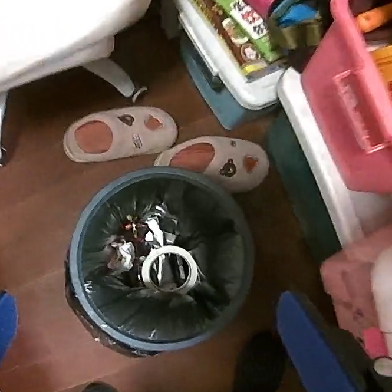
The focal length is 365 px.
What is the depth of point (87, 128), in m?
0.81
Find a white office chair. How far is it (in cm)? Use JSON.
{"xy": [7, 6], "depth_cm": 38.3}
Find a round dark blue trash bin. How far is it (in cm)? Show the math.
Location: (90, 224)
Endpoints: (65, 291), (249, 229)
Span in the image = √((249 − 65)² + (291 − 229)²) = 194 px
Physical span ≈ 28.7 cm
Depth = focal length × physical span ÷ span in the image = 365 × 28.7 ÷ 194 = 54.0 cm
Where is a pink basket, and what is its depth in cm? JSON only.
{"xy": [373, 107], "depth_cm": 30.7}
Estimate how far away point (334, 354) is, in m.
0.07
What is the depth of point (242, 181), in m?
0.78
